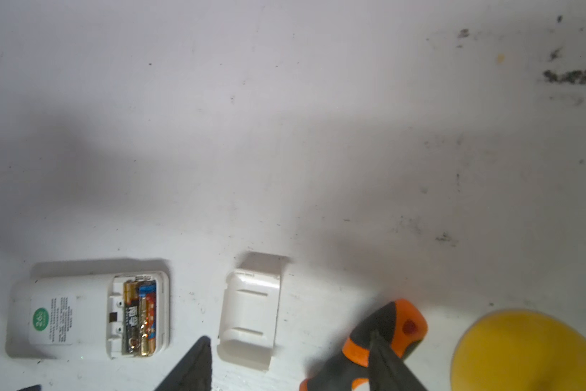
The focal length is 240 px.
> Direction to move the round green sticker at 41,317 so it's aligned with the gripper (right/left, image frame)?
right
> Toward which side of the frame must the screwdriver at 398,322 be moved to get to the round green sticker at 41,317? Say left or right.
left
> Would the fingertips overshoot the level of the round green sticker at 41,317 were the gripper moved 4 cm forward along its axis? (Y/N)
N
